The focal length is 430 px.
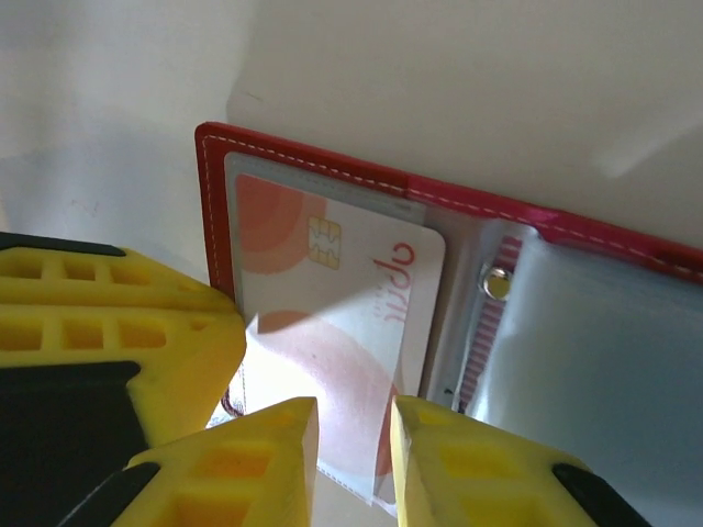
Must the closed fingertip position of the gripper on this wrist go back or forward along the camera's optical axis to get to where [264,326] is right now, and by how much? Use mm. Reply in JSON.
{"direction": "forward", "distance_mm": 27}

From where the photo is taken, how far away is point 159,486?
0.189 feet

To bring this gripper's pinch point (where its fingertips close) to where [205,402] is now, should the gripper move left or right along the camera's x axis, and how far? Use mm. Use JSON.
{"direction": "left", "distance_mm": 37}

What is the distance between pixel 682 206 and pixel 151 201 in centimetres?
13.9

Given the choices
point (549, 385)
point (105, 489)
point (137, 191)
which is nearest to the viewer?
point (105, 489)

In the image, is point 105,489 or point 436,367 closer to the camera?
point 105,489

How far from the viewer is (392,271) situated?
9.0 cm

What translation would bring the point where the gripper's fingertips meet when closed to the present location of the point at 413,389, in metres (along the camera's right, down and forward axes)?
(0.013, -0.005, 0.005)

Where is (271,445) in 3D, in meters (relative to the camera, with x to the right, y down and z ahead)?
(-0.013, 0.029, 0.069)

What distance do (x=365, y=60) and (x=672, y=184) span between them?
5.6 cm

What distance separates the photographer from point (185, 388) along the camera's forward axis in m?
0.098

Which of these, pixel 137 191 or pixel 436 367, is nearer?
pixel 436 367

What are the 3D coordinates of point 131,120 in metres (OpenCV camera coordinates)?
(-0.066, -0.044, 0.130)

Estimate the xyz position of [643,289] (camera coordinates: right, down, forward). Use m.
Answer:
(0.044, 0.004, 0.064)

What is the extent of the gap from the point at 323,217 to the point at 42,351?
0.201 feet

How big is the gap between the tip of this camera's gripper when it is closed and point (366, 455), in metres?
0.035

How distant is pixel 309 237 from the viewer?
0.099 metres

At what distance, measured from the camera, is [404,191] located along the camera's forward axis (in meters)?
0.084

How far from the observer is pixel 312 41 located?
0.284 feet

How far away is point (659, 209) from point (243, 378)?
120 mm

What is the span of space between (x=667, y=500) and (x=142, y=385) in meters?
0.098

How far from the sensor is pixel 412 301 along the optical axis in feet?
0.295

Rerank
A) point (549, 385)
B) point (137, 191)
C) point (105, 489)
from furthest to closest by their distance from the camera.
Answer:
point (137, 191), point (549, 385), point (105, 489)

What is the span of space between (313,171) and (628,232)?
0.198 feet

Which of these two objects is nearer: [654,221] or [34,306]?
[654,221]

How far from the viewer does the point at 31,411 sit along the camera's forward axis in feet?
0.252

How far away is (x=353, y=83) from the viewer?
8.5 centimetres
